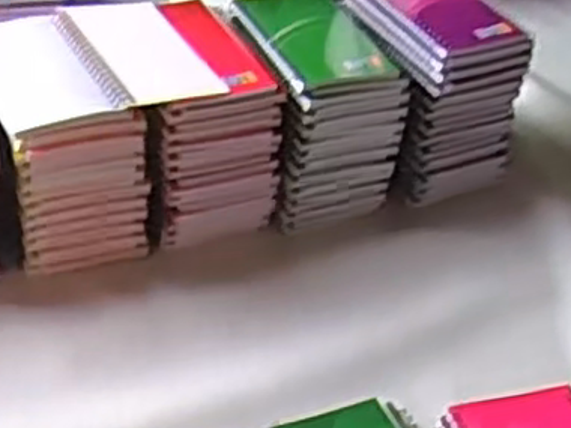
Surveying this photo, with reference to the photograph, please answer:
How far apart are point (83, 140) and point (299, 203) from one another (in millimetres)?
187

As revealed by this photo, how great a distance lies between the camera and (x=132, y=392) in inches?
25.27

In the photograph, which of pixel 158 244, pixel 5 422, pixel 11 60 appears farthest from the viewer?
pixel 158 244

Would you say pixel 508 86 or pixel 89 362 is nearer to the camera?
pixel 89 362

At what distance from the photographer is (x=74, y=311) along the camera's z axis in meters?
0.687

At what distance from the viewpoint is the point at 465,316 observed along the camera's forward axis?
0.735m

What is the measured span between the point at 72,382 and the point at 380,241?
0.898 ft

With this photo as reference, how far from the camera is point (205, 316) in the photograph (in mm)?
702

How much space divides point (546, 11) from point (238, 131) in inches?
22.27

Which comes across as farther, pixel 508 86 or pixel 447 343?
pixel 508 86

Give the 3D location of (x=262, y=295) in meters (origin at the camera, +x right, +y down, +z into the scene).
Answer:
(-0.017, 0.060, 0.726)

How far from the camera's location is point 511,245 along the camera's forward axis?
31.15 inches

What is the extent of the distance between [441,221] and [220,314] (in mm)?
209

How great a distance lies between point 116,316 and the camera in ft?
2.263

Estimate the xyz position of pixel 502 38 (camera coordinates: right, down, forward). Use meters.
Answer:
(0.164, -0.134, 0.772)

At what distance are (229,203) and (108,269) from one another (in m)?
0.103

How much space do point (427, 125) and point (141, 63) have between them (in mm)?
233

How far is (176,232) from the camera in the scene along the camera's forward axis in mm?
728

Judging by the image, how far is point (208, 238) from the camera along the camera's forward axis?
0.751 m

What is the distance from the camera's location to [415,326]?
72.6cm

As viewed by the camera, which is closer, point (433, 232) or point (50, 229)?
point (50, 229)

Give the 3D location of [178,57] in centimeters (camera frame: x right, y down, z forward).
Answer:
(-7.6, -11.0, 68.7)

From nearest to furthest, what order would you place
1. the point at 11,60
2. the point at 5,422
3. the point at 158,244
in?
the point at 5,422, the point at 11,60, the point at 158,244
